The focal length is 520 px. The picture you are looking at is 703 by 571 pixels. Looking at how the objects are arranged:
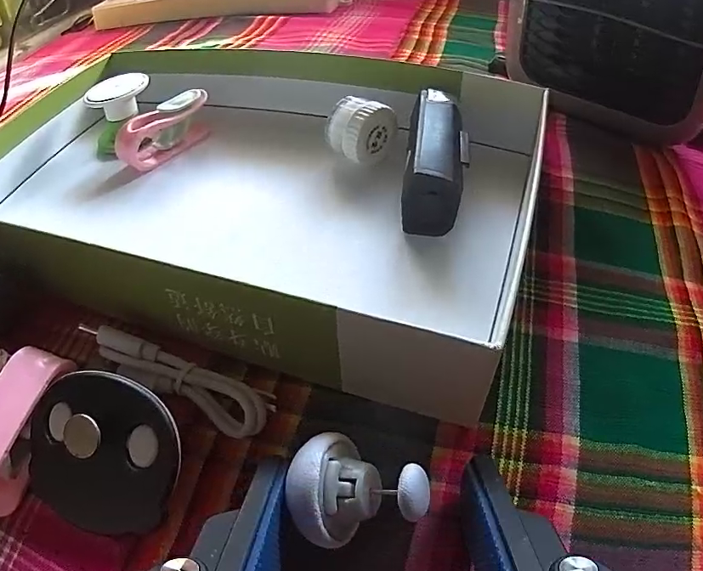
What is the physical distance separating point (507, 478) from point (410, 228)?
0.095 metres

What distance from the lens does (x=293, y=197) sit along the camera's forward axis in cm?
20.5

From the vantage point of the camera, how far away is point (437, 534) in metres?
0.115

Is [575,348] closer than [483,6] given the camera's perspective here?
Yes

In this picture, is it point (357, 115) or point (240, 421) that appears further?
point (357, 115)

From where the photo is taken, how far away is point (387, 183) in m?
0.209

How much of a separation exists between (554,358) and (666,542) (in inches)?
2.55

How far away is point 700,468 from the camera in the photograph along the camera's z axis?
120 mm

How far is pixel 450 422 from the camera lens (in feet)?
0.445

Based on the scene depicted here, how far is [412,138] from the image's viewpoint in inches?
7.50

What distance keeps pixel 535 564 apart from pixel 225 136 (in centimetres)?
22.6

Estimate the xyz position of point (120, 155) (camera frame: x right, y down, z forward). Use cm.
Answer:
(-10.7, -6.2, 22.2)

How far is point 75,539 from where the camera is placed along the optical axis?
0.113 meters

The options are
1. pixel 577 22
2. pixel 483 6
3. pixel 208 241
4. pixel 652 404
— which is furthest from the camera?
pixel 483 6

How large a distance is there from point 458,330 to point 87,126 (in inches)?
9.38

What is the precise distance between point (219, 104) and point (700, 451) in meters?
0.267

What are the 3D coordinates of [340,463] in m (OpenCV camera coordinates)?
(-0.003, 0.038, 0.109)

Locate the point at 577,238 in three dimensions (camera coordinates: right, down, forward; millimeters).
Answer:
(87, -20, 189)

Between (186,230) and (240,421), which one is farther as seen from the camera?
(186,230)

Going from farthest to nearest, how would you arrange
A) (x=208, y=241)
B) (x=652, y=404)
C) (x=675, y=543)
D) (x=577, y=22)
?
(x=577, y=22)
(x=208, y=241)
(x=652, y=404)
(x=675, y=543)

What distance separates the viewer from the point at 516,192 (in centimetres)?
20.5

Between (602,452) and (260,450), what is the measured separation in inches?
3.67

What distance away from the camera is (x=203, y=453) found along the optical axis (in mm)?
132
